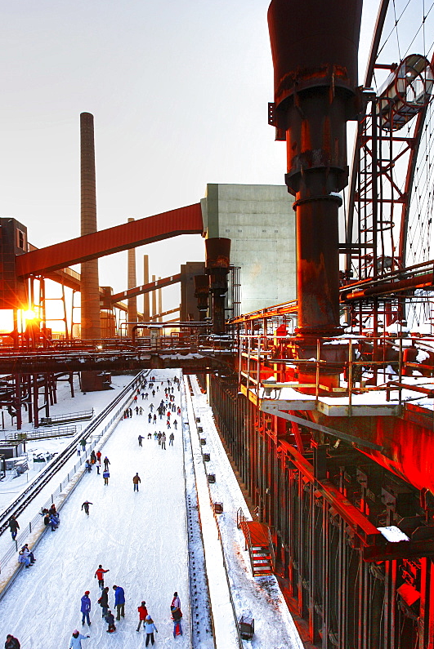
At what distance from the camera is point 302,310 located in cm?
623

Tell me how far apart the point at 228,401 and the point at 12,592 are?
13.3m

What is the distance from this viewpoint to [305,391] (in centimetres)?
545

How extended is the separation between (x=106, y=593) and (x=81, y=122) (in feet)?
148

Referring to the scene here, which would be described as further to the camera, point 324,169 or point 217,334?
point 217,334

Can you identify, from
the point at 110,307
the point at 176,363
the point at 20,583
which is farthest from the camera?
the point at 110,307

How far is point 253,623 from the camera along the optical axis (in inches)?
333

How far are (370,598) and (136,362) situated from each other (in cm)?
1218

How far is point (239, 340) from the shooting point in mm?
11427

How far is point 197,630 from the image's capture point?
29.3 feet

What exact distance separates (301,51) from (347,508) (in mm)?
6897

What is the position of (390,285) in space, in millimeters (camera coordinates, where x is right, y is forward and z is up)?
(1756, 4120, 389)

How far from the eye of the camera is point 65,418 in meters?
31.5

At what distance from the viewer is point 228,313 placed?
104 feet

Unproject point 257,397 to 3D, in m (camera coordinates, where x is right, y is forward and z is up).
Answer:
(0.51, 5.05, -0.93)

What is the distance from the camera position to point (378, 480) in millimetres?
6105

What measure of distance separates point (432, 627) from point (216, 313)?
17.2 metres

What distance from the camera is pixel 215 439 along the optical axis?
2527cm

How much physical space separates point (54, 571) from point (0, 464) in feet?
32.8

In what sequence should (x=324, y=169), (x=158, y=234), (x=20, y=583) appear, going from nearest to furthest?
1. (x=324, y=169)
2. (x=20, y=583)
3. (x=158, y=234)

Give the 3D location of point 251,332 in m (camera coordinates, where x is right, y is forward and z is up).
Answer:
(0.65, 7.60, -0.17)

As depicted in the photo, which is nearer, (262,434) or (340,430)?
(340,430)

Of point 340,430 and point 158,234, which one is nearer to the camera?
point 340,430
